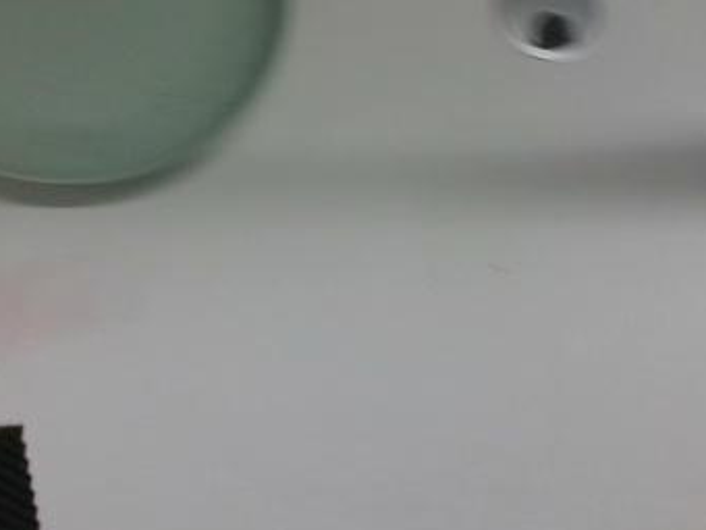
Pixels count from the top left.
the mint bowl at (x=65, y=17) z-depth (centimetres): 42.8
farther one between the spot at (x=667, y=28) and the spot at (x=200, y=265): spot at (x=667, y=28)
farther from camera (the spot at (x=582, y=25) vs the spot at (x=223, y=385)): spot at (x=582, y=25)
